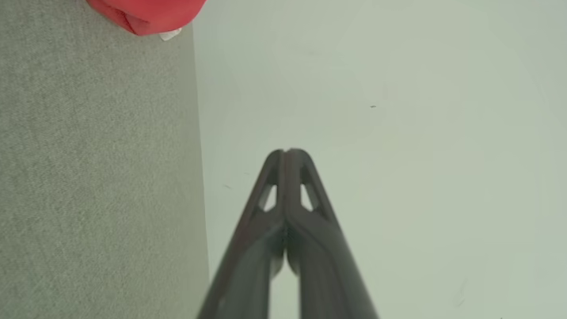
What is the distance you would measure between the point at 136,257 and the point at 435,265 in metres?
0.636

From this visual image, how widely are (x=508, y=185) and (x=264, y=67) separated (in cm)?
44.4

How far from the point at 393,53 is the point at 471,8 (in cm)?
11.6

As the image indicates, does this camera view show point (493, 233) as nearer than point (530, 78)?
No

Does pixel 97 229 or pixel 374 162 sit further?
pixel 374 162

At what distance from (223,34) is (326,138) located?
229mm

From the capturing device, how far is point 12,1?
132 mm

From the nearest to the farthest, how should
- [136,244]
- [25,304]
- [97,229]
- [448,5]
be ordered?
[25,304], [97,229], [136,244], [448,5]

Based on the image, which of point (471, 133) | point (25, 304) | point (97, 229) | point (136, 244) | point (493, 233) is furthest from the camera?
point (493, 233)

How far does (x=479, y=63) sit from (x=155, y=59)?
467 mm

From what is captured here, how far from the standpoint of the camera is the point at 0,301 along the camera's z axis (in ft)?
0.506

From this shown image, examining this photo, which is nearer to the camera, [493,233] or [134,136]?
[134,136]

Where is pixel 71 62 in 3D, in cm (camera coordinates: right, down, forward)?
(-9.7, -4.4, 16.9)

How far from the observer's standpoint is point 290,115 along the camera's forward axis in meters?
0.611

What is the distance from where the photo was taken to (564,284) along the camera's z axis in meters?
0.747

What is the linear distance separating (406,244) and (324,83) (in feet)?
1.154

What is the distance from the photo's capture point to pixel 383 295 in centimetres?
80.7

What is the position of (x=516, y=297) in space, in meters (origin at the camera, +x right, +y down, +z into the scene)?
(0.454, 0.268, 0.776)

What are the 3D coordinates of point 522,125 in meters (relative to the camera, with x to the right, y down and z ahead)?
(0.361, -0.052, 0.582)

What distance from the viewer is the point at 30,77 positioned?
0.485ft

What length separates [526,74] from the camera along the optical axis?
53.8 cm

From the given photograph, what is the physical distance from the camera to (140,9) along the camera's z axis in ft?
0.578

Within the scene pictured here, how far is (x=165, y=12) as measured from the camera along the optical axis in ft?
0.627
